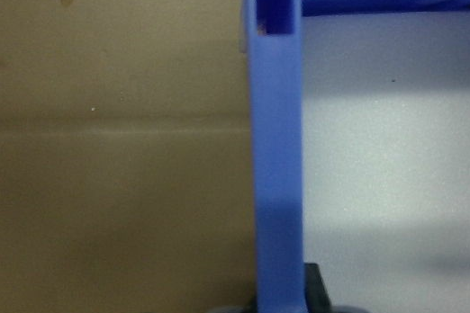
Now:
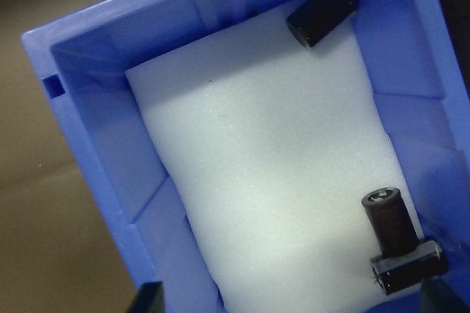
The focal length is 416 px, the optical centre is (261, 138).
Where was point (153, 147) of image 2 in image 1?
hidden
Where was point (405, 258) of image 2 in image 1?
out of view
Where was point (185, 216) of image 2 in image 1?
hidden
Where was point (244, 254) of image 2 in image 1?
out of view
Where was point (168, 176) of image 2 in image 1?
hidden
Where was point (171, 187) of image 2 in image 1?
hidden
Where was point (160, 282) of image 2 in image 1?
on the gripper
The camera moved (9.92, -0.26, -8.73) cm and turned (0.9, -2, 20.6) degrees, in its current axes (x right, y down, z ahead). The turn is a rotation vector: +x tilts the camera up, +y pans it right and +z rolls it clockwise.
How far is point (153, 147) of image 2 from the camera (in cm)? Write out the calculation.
Same point in image 1: hidden, so can't triangulate
Estimated depth ~ 30.5 cm
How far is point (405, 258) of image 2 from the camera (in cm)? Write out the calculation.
Same point in image 1: out of view, so can't triangulate
Estimated depth ~ 30.7 cm
